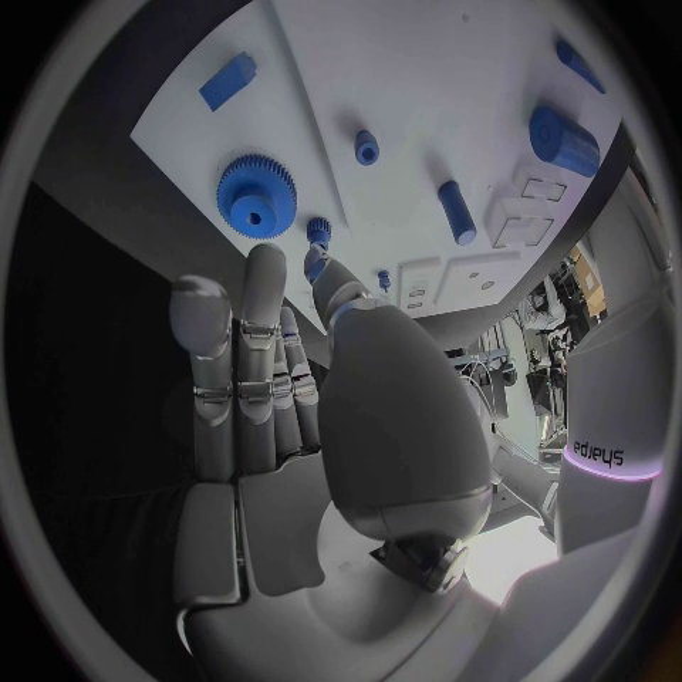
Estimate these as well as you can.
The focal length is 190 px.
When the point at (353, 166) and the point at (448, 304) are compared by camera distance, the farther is the point at (448, 304).
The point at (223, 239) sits 16 centimetres from the camera.
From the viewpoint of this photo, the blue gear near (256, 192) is 10 centimetres away.
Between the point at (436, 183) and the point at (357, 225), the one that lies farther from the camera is the point at (357, 225).
